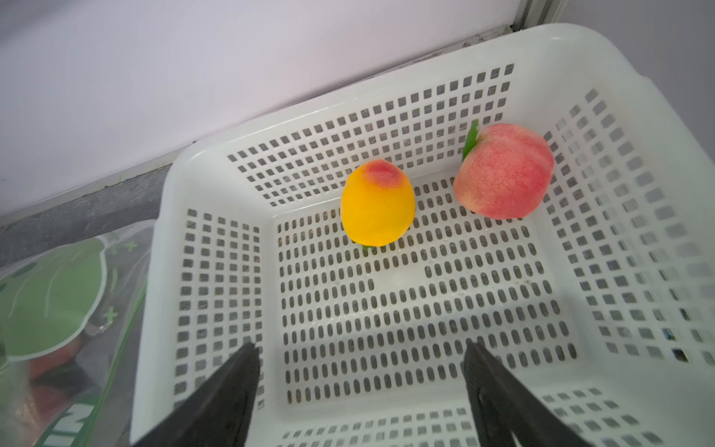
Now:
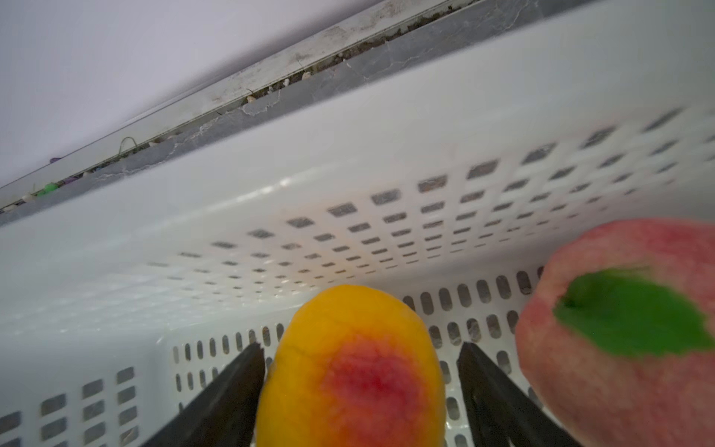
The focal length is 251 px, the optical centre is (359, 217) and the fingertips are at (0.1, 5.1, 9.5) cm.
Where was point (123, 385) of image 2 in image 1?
[255, 234]
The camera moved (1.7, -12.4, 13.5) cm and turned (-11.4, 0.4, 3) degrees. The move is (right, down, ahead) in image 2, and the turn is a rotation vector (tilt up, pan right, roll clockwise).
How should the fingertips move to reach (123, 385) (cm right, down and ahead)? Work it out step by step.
Same point in image 1: (255, 234)
Lens distortion: small
Corrected for the turn = (255, 234) rotated by (11.4, -0.4, -3) degrees = (252, 189)
Shift in y = 189 - 385 = -196 px
Pixels from centre = 189 - 217 = -28 px
Depth = (focal length * move down - pixels from centre * move ahead) / shift = (251 * (-12.4) - (-28) * 13.5) / (-196) = (-3112.4 - (-378)) / (-196) = -2734.4 / (-196) = 14.0 cm
Right of the camera: about -13.2 cm
Down from the camera: about 8.8 cm
From the fingertips = (right, down, depth) - fingertips = (-13.2, 8.8, 14.0) - (0.1, 5.1, 9.5) = (-13.3, 3.7, 4.5) cm
If I closed now, would that point be between the fingertips? no
